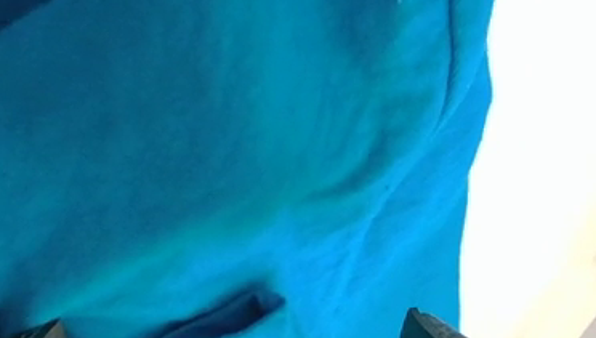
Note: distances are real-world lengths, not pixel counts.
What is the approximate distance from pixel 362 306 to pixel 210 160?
97 millimetres

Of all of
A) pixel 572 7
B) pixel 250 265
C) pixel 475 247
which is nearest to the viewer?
pixel 250 265

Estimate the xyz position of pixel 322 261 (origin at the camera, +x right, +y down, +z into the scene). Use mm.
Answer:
(6, 26, 190)

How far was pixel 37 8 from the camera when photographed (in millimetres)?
111

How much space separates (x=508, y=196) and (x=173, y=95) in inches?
8.08

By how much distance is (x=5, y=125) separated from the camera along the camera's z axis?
0.113m

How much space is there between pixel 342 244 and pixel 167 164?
0.070 metres

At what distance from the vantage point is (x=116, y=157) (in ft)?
0.426

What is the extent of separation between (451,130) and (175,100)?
98mm

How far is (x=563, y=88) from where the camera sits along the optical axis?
275 millimetres

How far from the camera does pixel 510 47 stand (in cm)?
22.3

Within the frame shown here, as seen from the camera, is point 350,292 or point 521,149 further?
point 521,149

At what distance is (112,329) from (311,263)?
58 mm

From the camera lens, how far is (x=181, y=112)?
0.445 feet

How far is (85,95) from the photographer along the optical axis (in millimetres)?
122

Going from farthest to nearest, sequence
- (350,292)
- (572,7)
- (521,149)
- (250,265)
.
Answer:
(521,149), (572,7), (350,292), (250,265)

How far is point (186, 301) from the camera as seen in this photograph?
0.535 feet

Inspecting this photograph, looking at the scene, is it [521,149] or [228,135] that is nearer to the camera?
[228,135]

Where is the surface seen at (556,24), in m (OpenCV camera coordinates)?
(0.083, -0.046, 0.238)

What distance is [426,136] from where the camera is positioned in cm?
18.7

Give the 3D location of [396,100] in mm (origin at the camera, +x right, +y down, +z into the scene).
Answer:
(24, -16, 176)

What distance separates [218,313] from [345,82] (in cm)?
6.5

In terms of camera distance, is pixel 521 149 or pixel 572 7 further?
pixel 521 149
